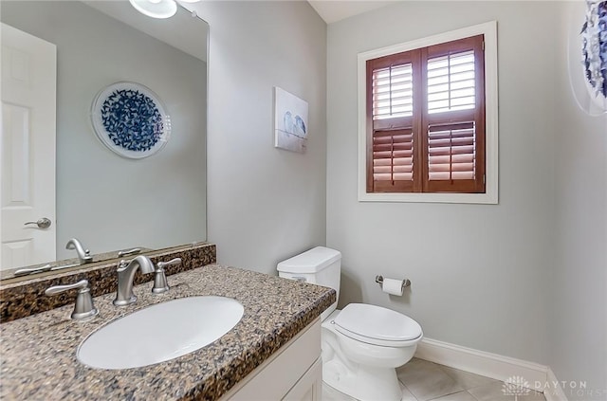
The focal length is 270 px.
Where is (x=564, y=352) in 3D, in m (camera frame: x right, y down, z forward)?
(1.34, 0.78, 1.39)

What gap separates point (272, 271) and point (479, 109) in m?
1.67

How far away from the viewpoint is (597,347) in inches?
42.1

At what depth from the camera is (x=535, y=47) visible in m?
1.61

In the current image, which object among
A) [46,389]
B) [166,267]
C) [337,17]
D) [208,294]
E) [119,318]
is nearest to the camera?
[46,389]

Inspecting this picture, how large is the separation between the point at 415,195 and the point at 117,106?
70.2 inches

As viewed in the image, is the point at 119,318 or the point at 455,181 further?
the point at 455,181

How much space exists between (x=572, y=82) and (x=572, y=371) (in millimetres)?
1391

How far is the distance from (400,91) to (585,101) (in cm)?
103

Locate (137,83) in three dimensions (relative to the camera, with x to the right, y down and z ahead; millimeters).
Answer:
(-621, -438, 1018)

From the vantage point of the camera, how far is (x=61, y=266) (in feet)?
2.67

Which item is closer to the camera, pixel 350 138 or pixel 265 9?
pixel 265 9

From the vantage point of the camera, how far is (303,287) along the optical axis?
3.03ft

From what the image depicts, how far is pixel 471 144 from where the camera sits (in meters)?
1.78

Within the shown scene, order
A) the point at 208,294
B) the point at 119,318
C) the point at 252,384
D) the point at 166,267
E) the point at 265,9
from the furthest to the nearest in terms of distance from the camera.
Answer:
the point at 265,9
the point at 166,267
the point at 208,294
the point at 119,318
the point at 252,384

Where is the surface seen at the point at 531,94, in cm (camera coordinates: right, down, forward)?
(136, -63, 162)

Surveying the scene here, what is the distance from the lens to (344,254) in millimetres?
2219

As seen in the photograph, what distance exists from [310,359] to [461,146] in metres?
1.65

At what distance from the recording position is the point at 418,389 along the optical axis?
1.62 m

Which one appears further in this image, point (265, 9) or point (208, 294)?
point (265, 9)

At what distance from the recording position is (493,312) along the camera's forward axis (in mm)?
1729

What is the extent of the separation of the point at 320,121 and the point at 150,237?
5.08ft

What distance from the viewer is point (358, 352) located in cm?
143
